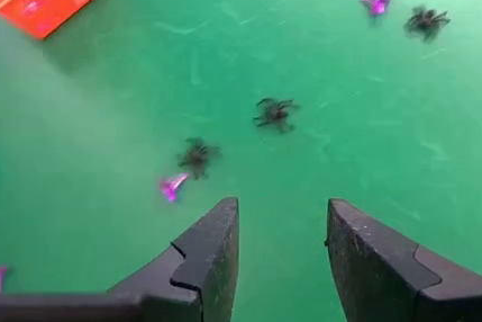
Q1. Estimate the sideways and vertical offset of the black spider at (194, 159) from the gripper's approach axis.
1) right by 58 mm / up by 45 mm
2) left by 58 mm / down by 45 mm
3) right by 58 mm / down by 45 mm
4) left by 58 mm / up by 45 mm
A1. 2) left by 58 mm / down by 45 mm

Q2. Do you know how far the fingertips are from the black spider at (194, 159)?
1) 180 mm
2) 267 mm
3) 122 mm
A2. 1) 180 mm

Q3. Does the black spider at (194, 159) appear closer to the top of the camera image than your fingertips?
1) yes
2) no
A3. 1) yes

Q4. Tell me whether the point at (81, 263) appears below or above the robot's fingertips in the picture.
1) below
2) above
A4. 1) below

